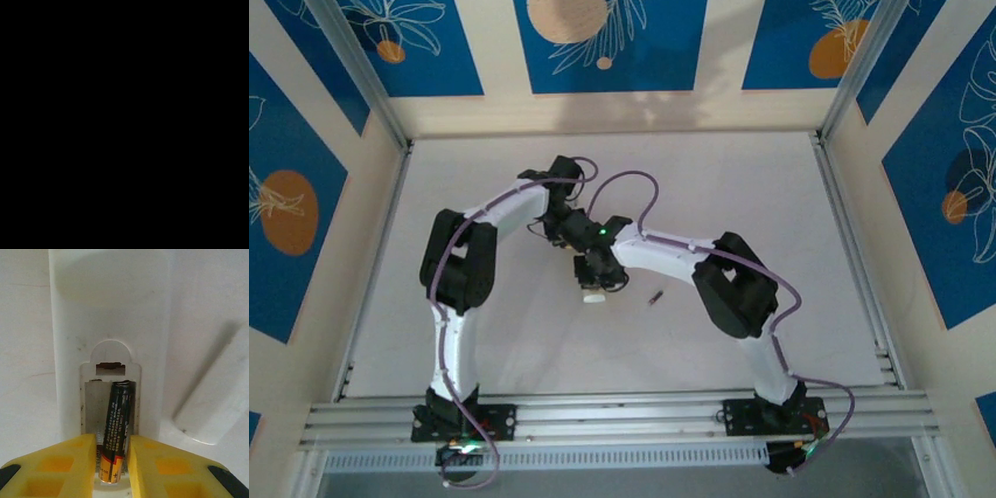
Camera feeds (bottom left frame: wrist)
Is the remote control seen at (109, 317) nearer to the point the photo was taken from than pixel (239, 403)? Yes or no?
yes

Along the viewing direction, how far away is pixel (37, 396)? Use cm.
11.4 cm

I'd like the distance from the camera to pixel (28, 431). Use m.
0.121 m

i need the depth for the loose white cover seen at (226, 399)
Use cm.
9.9 cm

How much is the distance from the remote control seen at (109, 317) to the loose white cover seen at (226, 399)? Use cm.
6.7 cm

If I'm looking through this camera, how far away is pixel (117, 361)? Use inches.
3.1 in

